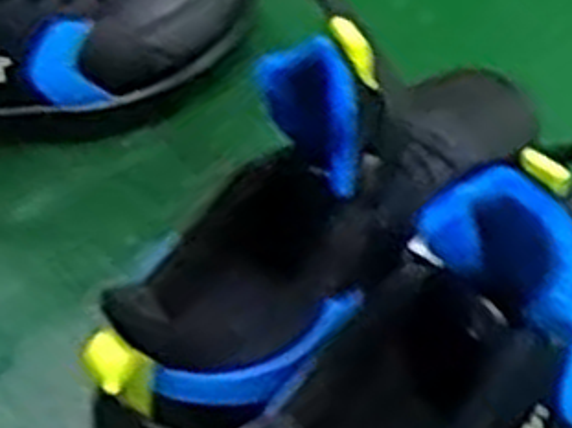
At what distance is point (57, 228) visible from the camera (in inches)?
31.84

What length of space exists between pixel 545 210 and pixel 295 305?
117mm

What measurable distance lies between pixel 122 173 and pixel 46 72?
0.095 meters

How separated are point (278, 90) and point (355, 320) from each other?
10.5cm

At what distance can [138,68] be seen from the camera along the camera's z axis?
0.749 m

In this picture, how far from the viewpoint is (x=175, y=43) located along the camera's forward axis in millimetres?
753

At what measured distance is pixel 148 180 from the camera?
2.644ft

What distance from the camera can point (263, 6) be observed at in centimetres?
74.9

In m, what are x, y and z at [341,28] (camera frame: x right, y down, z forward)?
(0.022, -0.075, 0.563)

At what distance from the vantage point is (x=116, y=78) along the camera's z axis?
2.456 feet

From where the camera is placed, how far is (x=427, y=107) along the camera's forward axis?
749 millimetres

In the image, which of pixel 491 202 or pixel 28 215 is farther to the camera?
pixel 28 215

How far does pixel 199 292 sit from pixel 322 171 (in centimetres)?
7.8

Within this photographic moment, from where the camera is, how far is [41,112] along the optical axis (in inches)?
29.47

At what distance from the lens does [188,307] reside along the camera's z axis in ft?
2.059

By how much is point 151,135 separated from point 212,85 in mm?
45

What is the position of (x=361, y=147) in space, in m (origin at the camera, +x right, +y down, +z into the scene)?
(0.031, -0.028, 0.582)

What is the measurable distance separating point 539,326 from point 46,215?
0.340 meters

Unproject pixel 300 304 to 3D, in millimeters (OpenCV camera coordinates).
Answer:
(6, 38, 594)
